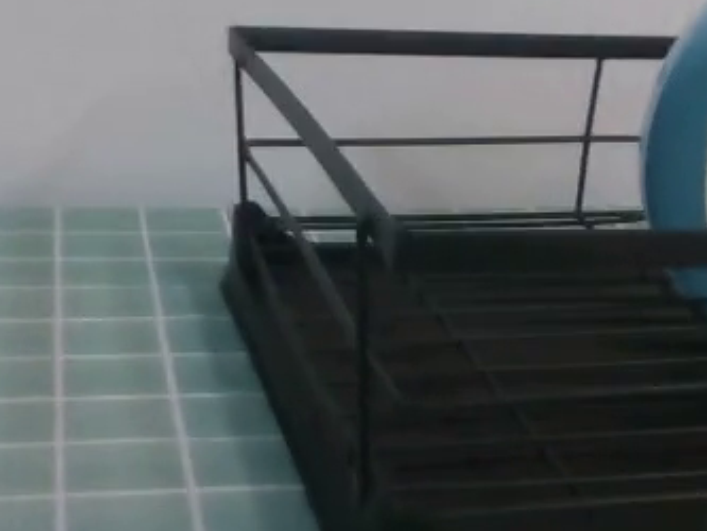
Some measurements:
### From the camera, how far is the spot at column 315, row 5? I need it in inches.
About 29.8 inches from the camera.

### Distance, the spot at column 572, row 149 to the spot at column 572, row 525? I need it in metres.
Looks like 0.438 metres.

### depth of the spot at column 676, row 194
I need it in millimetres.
The spot at column 676, row 194 sits about 524 millimetres away.

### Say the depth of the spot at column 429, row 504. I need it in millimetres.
Somewhere near 417 millimetres.

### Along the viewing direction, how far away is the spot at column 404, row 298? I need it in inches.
Depth: 25.2 inches.

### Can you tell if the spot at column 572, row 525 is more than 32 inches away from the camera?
No

